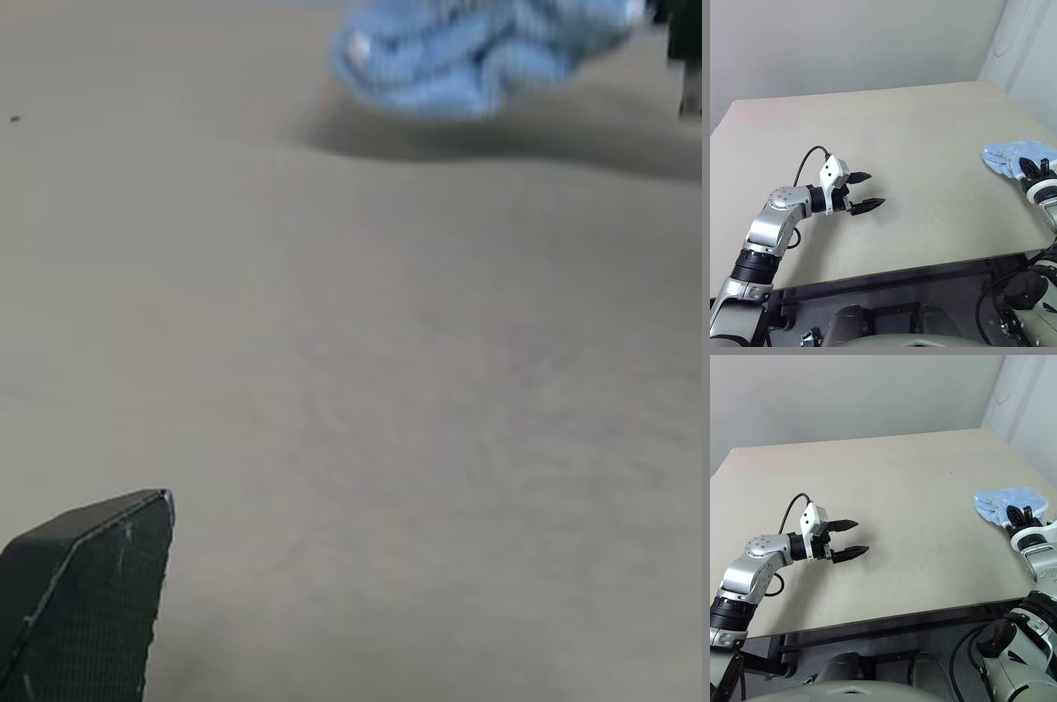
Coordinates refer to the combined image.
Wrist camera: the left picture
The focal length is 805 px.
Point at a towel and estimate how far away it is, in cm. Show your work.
Location: (476, 33)
Edge pixels: (336, 41), (626, 41)
Size in the image = 626 - 336 = 290 px
True size ≈ 13.8 cm
Distance from the camera = focal length * true size / size in the image = 805 * 13.8 / 290 = 38.3 cm
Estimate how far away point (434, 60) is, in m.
0.383
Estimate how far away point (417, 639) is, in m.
0.189
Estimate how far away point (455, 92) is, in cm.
38.7
